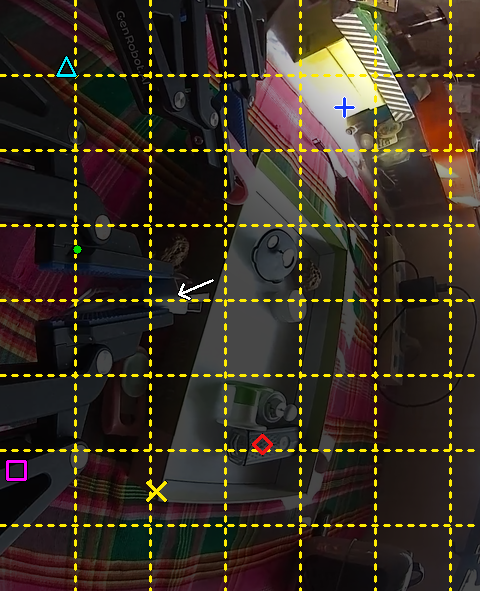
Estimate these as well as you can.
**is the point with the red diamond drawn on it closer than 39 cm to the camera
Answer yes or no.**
Yes.

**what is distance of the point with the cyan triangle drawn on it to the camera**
Approximately 14.0 cm.

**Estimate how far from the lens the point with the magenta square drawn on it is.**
Approximately 4.5 cm.

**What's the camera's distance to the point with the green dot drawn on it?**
Approximately 7.2 cm.

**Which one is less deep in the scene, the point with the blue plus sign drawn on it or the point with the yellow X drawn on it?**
The point with the yellow X drawn on it.

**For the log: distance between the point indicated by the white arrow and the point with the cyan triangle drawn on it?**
Approximately 18.3 cm.

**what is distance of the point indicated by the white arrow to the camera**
Approximately 11.9 cm.

